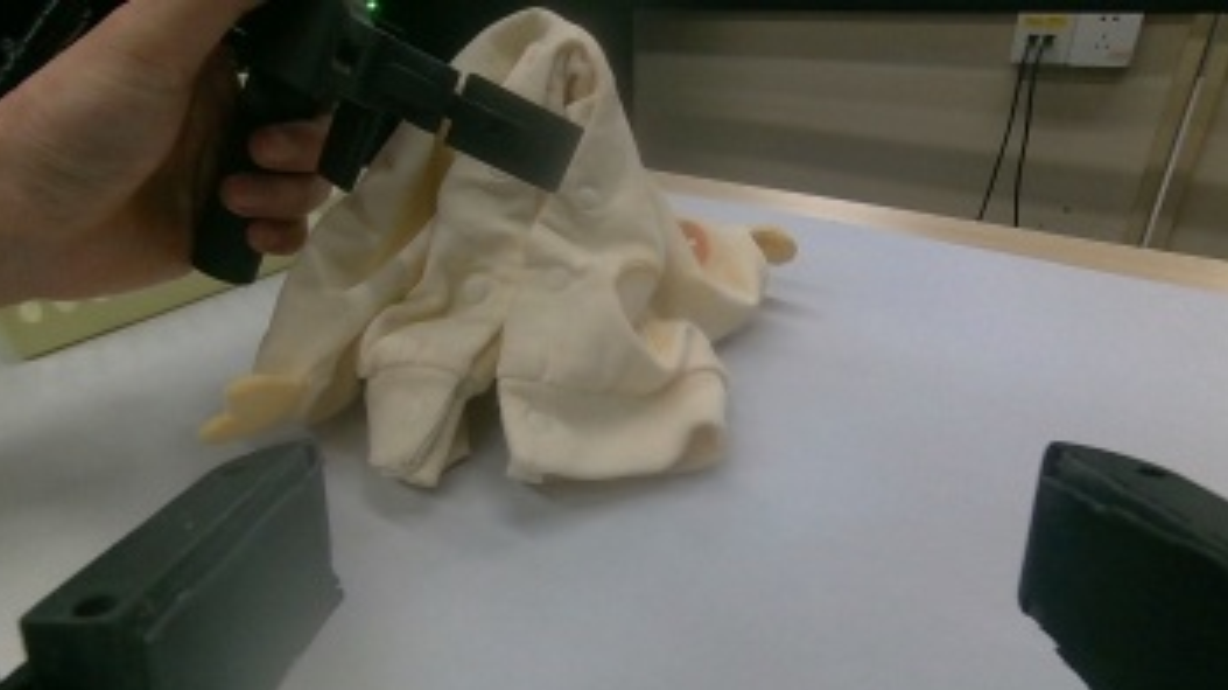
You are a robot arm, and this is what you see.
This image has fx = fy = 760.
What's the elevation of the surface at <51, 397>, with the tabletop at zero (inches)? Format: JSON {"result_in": 0.0}
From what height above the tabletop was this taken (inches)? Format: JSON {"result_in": 6.2}
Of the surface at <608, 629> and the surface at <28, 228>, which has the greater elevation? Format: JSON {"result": "surface at <28, 228>"}
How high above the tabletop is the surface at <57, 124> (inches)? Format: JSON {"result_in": 4.7}
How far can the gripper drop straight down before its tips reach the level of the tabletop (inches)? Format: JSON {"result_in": 3.5}
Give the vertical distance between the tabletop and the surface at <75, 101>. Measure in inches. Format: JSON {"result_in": 4.9}
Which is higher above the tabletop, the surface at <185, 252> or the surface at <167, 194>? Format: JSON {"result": "surface at <167, 194>"}
